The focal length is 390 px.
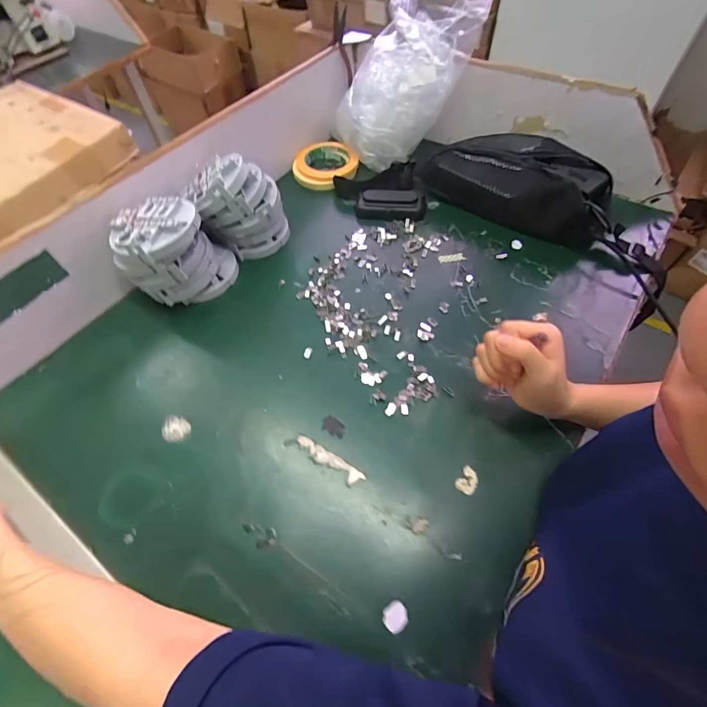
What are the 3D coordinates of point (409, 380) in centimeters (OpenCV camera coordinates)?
(6.4, 3.1, 44.3)

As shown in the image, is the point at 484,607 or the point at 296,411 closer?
the point at 484,607

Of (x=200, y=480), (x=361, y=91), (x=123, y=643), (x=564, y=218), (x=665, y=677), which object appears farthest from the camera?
(x=361, y=91)

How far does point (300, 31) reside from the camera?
5.041ft

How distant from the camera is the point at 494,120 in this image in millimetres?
641

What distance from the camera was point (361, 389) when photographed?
1.452 feet

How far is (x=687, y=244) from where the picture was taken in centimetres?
128.6

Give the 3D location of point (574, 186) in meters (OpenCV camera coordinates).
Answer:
(0.289, -0.219, 0.504)

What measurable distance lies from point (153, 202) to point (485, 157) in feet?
1.50

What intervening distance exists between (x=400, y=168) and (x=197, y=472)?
1.804 feet

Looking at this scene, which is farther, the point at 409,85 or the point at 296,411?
the point at 409,85

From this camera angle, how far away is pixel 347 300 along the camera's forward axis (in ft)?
1.68

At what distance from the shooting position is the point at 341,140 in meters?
0.69

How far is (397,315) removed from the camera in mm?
497

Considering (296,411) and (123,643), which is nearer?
(123,643)

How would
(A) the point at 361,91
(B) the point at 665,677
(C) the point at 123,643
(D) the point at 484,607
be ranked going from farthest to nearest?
(A) the point at 361,91 > (D) the point at 484,607 > (C) the point at 123,643 > (B) the point at 665,677

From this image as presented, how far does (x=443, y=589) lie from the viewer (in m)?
0.34

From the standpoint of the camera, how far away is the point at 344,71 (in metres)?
0.64

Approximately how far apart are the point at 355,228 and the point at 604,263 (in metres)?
0.36

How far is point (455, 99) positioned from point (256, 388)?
1.791 ft

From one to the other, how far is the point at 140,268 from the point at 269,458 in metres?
0.27

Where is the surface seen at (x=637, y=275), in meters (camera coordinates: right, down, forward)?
(0.384, -0.106, 0.521)

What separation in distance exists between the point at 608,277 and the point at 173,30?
8.296ft
